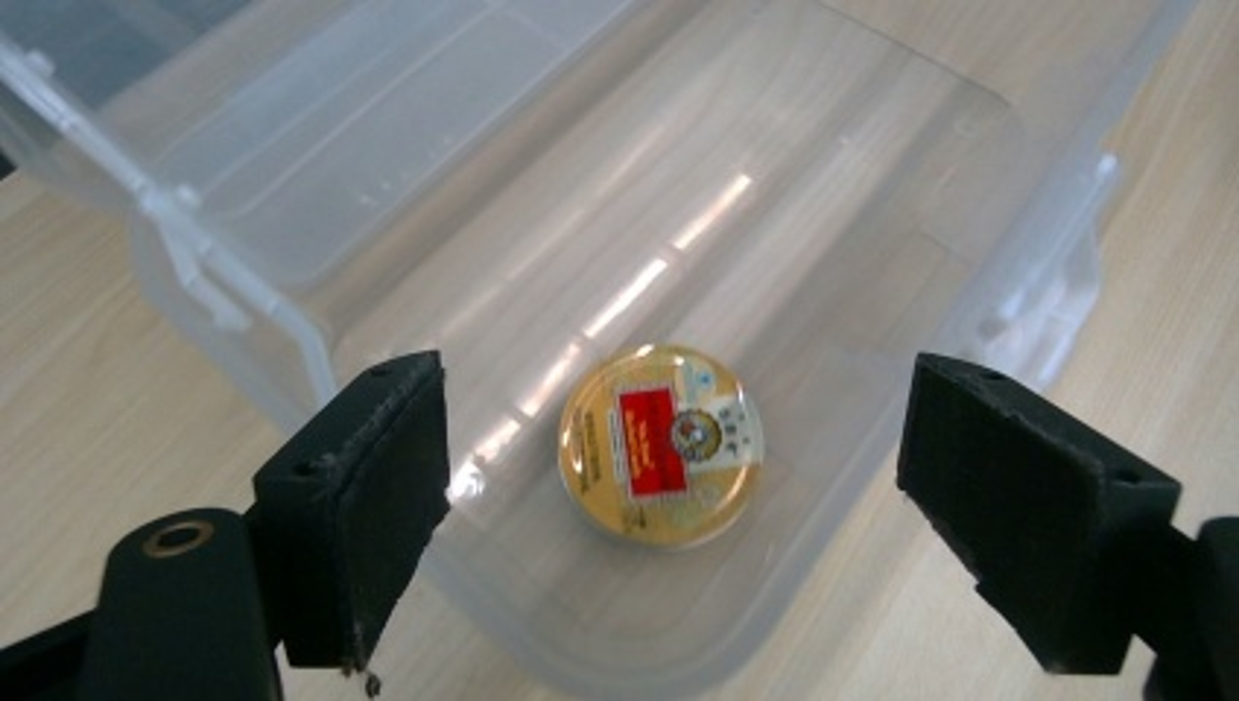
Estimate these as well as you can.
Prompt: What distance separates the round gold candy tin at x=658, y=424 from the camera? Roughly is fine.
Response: 0.22 meters

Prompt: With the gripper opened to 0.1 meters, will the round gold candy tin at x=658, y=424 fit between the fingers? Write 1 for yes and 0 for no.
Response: 1

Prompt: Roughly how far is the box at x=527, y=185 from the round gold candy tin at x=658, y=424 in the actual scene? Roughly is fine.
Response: 0.14 meters

